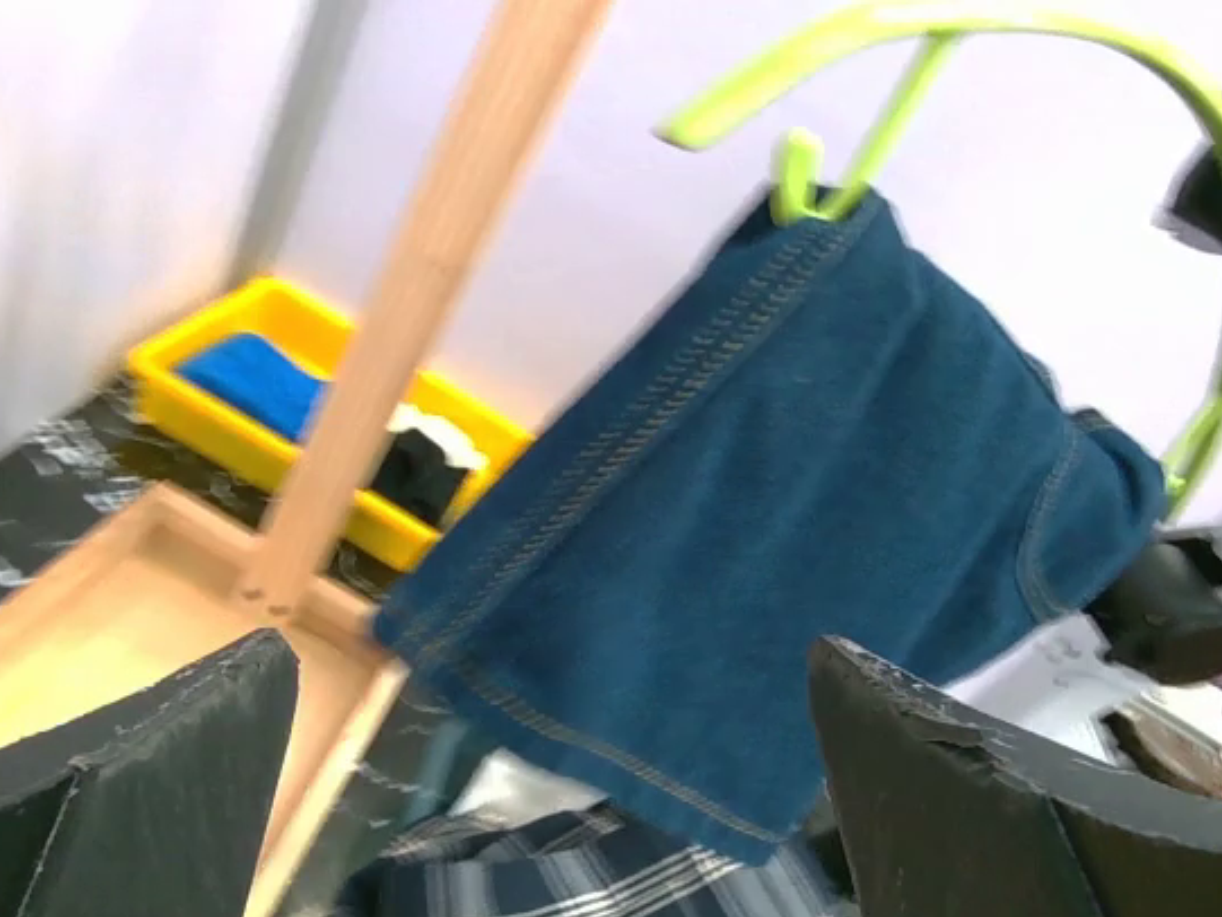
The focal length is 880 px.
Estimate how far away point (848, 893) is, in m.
0.500
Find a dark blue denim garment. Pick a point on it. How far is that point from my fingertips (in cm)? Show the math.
Where the fingertips would meet: pixel (554, 664), depth: about 14.9 cm
Dark blue denim garment: pixel (825, 450), depth: about 24.5 cm
Ahead = object depth - fingertip depth = 24.5 - 14.9 = 9.6 cm
Right of the fingertips: about 7.4 cm
Down from the fingertips: about -4.7 cm
Distance = sqrt(ahead^2 + right^2 + down^2) = sqrt(9.6^2 + 7.4^2 + (-4.7)^2) = 13.0 cm
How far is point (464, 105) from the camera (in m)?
0.446
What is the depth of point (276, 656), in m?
0.138
